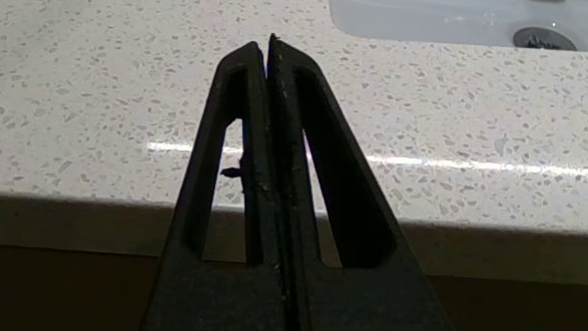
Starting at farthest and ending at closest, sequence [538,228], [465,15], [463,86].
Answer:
[465,15]
[463,86]
[538,228]

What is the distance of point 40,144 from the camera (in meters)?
0.29

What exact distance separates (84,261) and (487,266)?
0.19 meters

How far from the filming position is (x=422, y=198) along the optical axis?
29.3cm

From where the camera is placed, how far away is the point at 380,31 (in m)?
0.62

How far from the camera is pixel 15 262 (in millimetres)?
321

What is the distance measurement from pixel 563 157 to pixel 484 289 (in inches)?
2.88

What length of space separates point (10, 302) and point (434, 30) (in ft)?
1.51

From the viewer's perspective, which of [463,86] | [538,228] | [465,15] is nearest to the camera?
[538,228]

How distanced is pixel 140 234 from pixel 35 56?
0.12m

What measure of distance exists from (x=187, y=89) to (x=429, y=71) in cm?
12.8

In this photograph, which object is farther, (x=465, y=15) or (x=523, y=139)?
(x=465, y=15)

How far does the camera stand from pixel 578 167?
31.6 centimetres

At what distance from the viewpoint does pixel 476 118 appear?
331mm

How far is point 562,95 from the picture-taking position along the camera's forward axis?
13.80 inches

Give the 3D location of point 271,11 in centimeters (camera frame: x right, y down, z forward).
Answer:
(-1.4, -9.0, 37.6)

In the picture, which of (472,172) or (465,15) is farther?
(465,15)

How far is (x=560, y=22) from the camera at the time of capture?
0.67 m

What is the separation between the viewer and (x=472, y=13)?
0.67m

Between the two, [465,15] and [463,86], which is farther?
[465,15]

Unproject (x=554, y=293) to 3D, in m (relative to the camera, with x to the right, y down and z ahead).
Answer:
(0.123, 0.060, 0.338)

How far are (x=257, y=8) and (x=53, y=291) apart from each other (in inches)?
7.69

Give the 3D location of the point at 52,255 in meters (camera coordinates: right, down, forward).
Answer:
(-0.119, 0.044, 0.315)
